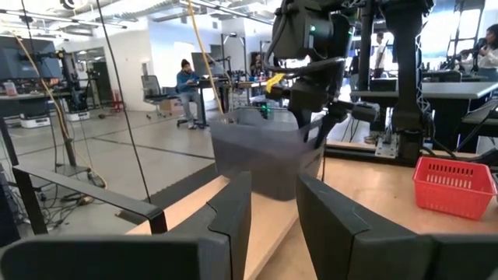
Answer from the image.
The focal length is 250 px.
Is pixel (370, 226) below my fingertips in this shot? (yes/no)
Yes.

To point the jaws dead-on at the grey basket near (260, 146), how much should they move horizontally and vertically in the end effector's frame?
Right: 0.4 cm, down: 8.8 cm.

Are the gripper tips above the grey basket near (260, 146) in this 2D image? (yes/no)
No.

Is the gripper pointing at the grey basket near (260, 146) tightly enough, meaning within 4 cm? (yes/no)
No.

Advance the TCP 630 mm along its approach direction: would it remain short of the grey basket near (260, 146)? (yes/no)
No.

